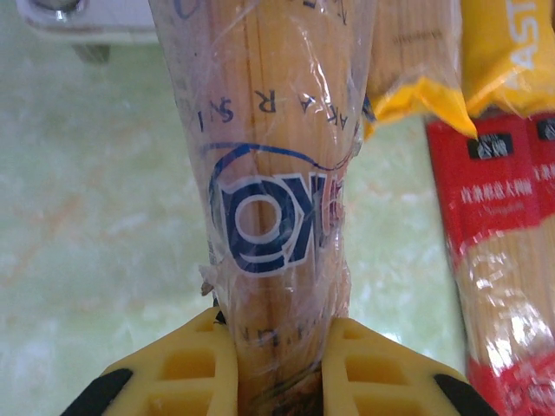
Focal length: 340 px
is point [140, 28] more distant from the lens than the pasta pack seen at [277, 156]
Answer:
Yes.
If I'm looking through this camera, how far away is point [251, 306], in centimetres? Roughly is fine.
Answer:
7 cm or so.
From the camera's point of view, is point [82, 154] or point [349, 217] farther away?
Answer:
That's point [349, 217].
